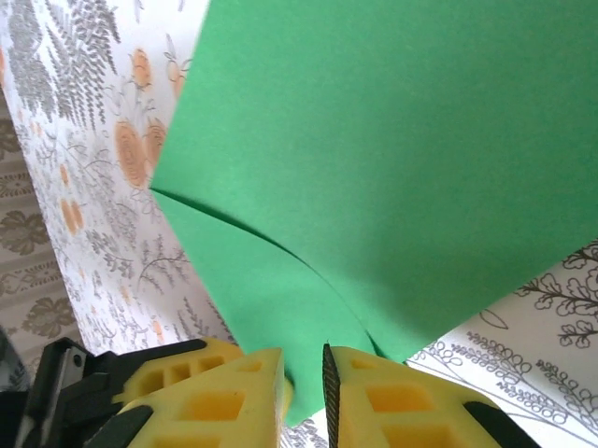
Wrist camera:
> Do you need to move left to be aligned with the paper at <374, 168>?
no
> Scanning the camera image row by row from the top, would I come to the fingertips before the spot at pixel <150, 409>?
yes
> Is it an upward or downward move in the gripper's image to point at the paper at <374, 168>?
up
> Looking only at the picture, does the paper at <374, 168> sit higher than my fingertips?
yes
